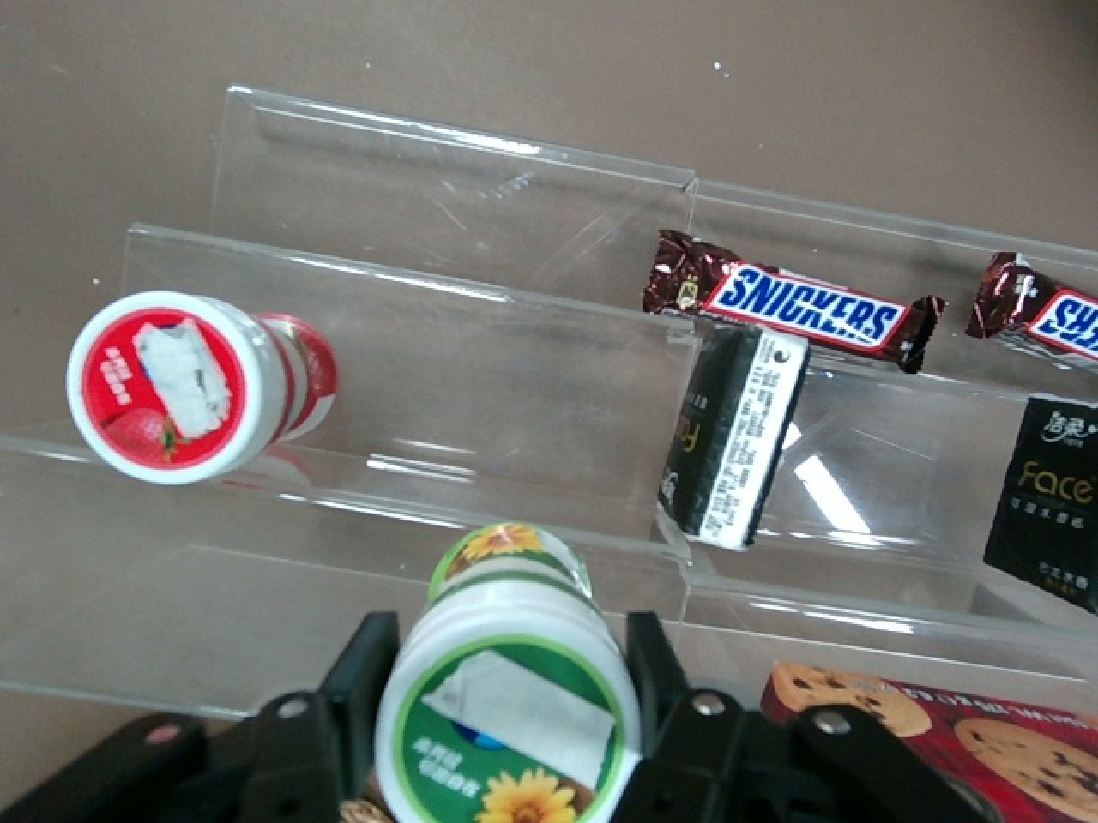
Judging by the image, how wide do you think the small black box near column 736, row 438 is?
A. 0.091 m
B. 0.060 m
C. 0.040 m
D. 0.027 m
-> C. 0.040 m
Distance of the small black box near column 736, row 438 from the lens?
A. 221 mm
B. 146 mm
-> A. 221 mm
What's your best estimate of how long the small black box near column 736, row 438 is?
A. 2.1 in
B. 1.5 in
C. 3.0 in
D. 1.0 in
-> C. 3.0 in
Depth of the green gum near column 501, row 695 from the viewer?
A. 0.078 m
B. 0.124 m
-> B. 0.124 m
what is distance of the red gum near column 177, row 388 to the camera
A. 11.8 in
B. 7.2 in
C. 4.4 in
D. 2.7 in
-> B. 7.2 in
